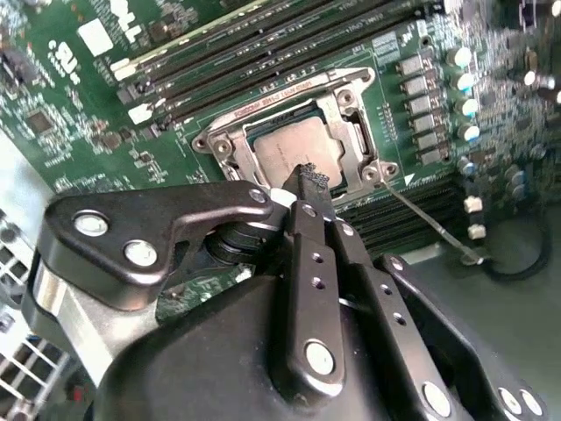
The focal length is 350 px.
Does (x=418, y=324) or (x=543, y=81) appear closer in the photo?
(x=418, y=324)

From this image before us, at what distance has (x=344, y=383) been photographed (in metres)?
0.062

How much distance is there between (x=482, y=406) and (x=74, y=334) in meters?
0.091

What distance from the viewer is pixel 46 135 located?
0.619 feet

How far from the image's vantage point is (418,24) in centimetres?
16.4

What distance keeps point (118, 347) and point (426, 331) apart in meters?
0.084

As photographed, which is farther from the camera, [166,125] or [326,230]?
[166,125]

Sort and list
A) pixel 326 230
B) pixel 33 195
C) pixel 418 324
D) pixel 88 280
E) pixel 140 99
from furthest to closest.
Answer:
pixel 33 195, pixel 140 99, pixel 326 230, pixel 418 324, pixel 88 280

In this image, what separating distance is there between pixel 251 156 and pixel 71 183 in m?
0.110

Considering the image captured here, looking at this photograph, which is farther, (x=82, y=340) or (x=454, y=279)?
(x=454, y=279)

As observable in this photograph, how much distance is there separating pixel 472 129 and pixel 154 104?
16.4 cm

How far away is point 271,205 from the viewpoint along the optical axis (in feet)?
0.375

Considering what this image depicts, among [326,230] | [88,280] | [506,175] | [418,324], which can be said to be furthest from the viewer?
[506,175]

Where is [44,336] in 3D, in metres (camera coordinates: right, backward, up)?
(-0.056, -0.081, -0.030)

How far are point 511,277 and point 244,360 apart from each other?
182 millimetres

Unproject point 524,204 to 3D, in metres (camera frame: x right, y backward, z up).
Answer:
(0.154, -0.216, 0.002)

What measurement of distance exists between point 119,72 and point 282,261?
119 mm

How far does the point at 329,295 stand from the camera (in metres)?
0.081

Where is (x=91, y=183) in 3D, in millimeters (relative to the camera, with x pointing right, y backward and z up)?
(-111, -204, 15)

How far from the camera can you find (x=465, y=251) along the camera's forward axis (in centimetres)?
21.4

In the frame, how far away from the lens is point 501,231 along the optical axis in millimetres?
217

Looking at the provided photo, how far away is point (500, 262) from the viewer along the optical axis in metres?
0.200

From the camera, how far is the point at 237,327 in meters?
0.070
